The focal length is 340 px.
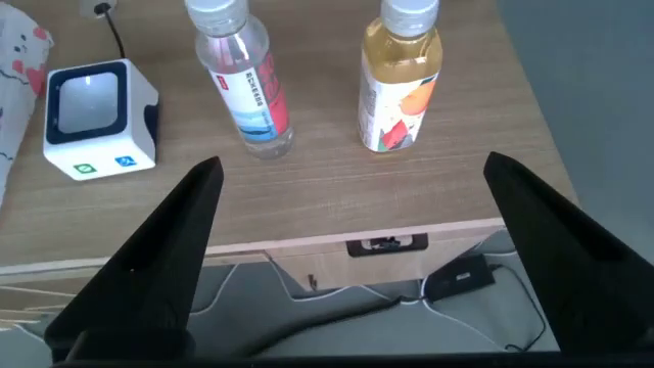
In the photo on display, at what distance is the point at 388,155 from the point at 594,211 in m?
0.998

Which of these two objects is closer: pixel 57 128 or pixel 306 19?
pixel 57 128

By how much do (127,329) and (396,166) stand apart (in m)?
0.341

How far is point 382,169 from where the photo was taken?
37.9 centimetres

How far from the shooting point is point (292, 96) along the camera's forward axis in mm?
416

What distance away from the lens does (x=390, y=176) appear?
1.233ft

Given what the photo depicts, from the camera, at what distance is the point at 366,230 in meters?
0.351

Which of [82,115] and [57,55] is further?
[57,55]

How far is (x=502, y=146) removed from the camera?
1.261 feet

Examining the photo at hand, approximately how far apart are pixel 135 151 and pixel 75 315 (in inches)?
13.00

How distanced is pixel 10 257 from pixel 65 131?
0.461ft

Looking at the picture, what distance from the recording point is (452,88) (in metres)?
0.418

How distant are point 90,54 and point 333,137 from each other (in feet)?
1.163

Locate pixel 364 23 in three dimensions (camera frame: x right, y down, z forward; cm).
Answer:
(5.1, -22.2, 46.3)

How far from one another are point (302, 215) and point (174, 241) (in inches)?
10.65

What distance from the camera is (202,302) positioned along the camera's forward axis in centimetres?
92.5

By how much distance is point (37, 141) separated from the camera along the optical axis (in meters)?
0.395

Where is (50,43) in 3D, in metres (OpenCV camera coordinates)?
(-0.381, -0.191, 0.452)

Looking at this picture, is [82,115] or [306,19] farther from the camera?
[306,19]

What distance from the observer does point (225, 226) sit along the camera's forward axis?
0.352 m

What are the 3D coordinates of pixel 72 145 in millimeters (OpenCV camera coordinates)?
(-254, -37, 327)
